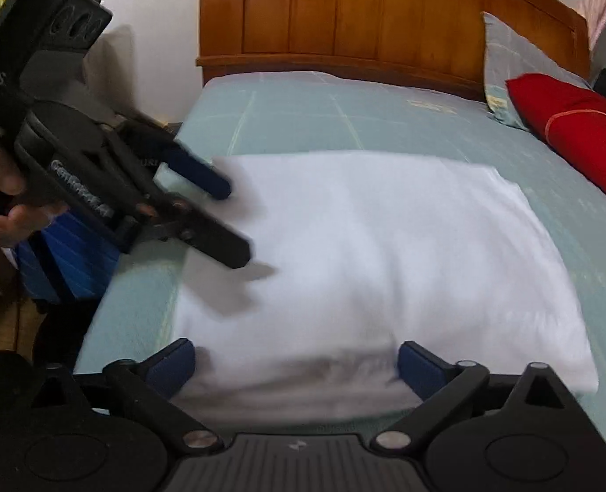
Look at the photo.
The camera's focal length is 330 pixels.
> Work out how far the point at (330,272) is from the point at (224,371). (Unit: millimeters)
91mm
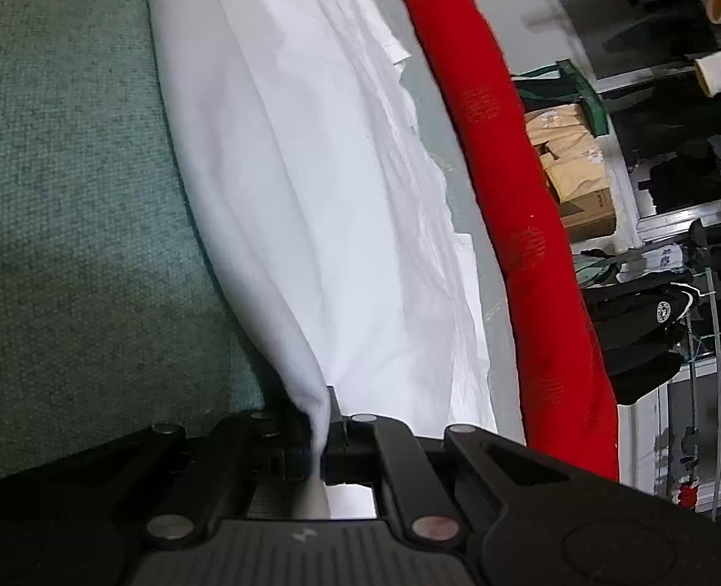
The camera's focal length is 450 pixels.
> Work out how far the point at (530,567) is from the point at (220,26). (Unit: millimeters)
147mm
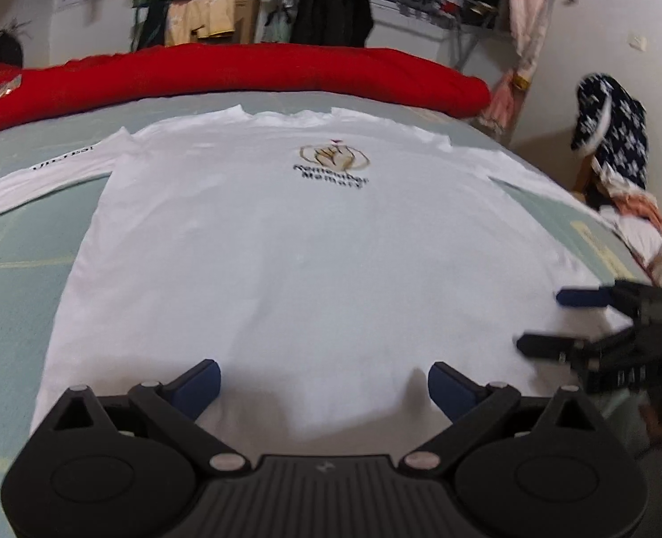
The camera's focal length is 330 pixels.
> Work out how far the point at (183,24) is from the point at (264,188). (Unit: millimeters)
1731mm
